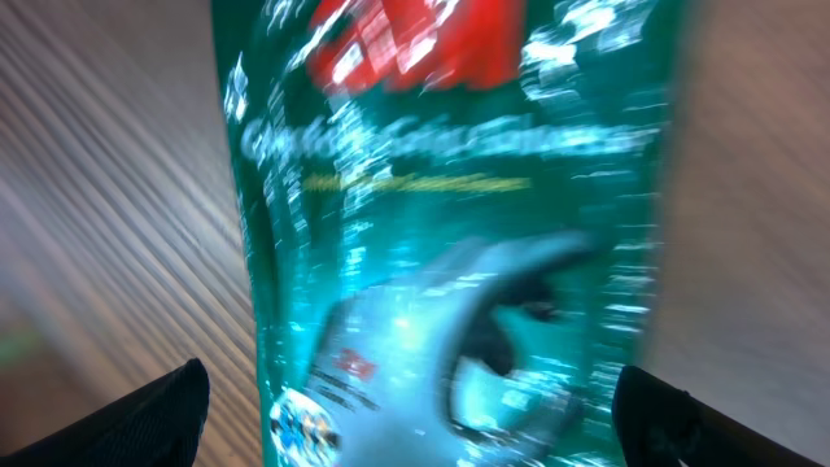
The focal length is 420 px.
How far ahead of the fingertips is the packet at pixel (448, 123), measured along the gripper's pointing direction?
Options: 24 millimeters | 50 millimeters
50 millimeters
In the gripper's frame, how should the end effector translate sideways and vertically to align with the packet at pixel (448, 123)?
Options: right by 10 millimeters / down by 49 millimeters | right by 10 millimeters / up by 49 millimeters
right by 10 millimeters / up by 49 millimeters
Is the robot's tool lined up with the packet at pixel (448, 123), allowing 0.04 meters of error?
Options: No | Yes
No
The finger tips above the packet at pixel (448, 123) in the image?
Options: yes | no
no
